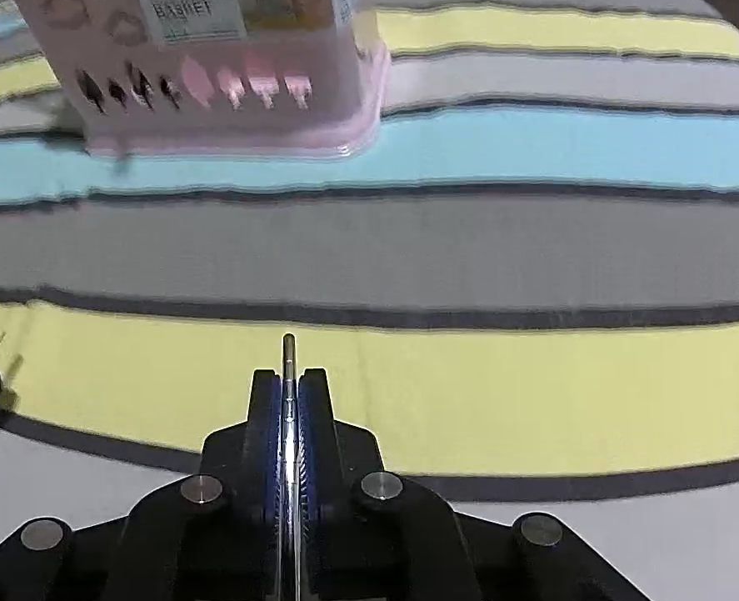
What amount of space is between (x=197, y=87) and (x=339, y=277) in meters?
0.10

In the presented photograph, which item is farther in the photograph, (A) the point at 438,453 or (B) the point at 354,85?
(B) the point at 354,85

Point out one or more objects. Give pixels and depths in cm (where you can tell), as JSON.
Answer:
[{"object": "metal chopstick", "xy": [289, 533]}, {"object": "basket", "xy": [221, 32], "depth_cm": 16.0}]

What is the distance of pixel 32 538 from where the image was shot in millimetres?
58

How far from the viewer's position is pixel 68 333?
0.533 feet

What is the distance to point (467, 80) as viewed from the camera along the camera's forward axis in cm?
21.8

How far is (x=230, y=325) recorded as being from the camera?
0.16 m

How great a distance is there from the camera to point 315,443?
0.09m

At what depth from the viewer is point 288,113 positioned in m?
0.19

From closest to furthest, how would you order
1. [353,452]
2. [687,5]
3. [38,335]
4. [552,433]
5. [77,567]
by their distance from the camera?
[77,567], [353,452], [552,433], [38,335], [687,5]

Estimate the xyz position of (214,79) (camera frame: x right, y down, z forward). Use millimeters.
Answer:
(-58, -85, 179)

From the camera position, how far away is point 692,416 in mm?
132

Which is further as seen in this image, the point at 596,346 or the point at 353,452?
the point at 596,346

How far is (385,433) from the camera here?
0.461 ft

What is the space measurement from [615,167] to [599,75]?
0.216 feet

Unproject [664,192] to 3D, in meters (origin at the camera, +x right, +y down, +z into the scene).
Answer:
(0.117, -0.038, 0.173)

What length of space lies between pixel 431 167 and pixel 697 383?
0.12m

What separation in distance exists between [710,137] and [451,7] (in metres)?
0.16
